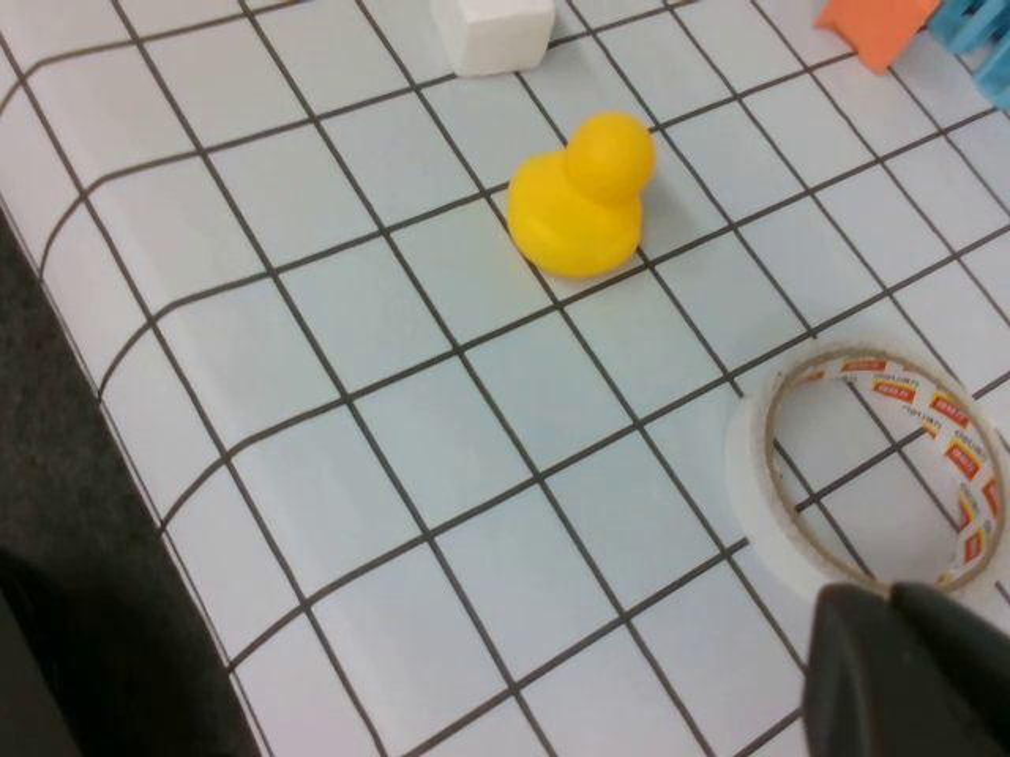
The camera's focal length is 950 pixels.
Is the duck's width under 80 mm? Reply YES or NO.
Answer:
YES
